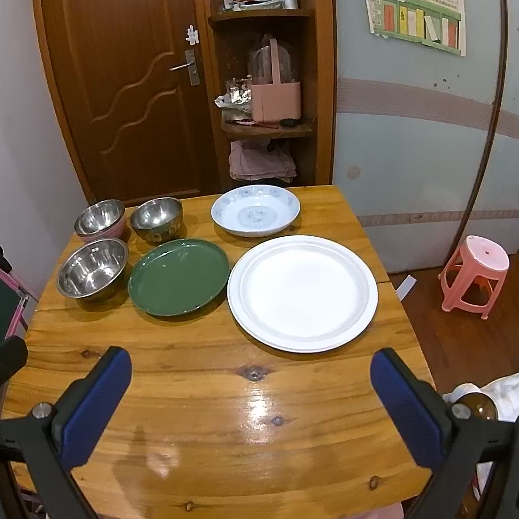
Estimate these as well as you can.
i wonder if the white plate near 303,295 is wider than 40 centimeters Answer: no
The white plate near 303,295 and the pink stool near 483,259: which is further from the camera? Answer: Looks like the pink stool.
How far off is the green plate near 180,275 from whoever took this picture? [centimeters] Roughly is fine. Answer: Roughly 48 centimeters.
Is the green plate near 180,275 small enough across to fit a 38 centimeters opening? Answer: yes
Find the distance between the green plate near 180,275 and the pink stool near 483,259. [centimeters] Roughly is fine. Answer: Around 121 centimeters, point to point.
